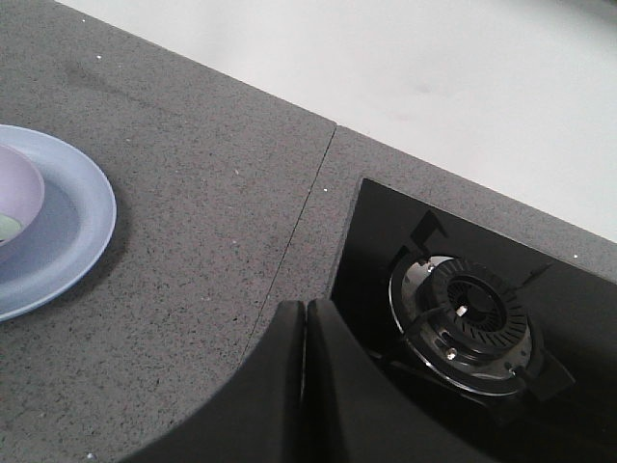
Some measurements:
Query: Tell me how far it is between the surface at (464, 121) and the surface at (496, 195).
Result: 13.3 centimeters
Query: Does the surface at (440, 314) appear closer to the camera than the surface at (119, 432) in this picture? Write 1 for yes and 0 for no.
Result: 0
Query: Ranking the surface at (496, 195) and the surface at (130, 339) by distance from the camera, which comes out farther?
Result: the surface at (496, 195)
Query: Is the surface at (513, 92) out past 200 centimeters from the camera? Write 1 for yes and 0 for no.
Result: 0
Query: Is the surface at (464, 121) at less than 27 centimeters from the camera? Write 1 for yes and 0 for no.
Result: 0
